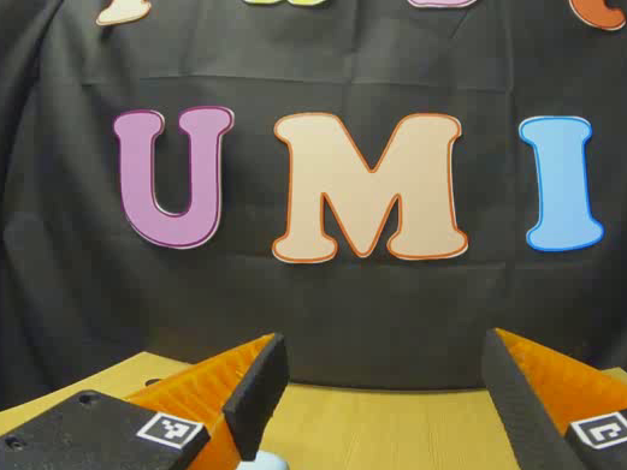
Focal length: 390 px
The z-distance from the camera to the point at (295, 265) is 71.5 centimetres.
distance from the point at (295, 265) to the point at (466, 272) is roughly 31.3 centimetres
The camera is separated from the point at (586, 259) by 59.9 centimetres.
Looking through the camera, the point at (368, 267) is about 69.1 centimetres away.
The depth of the point at (433, 189) is 64.6 centimetres.
The distance of the point at (368, 267) from the point at (545, 161) is about 39.7 centimetres.
